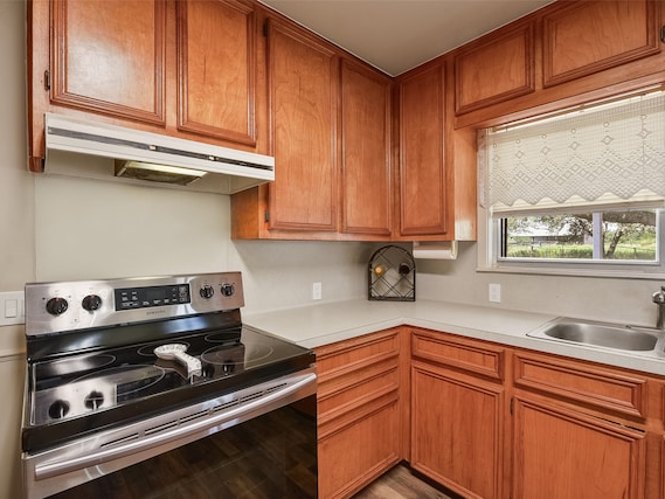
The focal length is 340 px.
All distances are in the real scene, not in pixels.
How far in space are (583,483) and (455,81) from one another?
1990mm

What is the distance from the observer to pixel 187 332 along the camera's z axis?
4.79 ft

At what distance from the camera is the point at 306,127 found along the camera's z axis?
1804mm

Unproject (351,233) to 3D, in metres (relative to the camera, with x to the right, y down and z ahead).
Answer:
(0.11, -0.10, 2.02)

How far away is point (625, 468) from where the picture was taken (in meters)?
1.18

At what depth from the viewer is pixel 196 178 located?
1528mm

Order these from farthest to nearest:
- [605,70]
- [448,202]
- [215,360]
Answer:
[448,202] → [605,70] → [215,360]

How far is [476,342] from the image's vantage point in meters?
1.56

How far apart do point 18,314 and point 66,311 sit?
17cm

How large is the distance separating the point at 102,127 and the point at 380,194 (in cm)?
154

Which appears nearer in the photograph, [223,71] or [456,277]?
[223,71]

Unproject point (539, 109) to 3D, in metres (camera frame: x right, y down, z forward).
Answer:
(1.02, -0.69, 1.65)

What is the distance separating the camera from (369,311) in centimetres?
198

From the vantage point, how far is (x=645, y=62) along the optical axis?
1329 millimetres

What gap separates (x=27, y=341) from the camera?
1149 mm

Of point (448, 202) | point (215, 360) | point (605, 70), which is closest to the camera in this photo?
point (215, 360)

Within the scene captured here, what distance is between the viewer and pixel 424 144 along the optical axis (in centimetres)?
209

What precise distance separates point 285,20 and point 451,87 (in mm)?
978

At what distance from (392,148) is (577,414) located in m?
1.73

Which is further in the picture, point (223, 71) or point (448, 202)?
point (448, 202)

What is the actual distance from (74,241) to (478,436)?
1.94m

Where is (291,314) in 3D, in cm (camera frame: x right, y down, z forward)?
(-22, 36, 189)

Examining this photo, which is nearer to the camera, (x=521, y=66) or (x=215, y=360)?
(x=215, y=360)
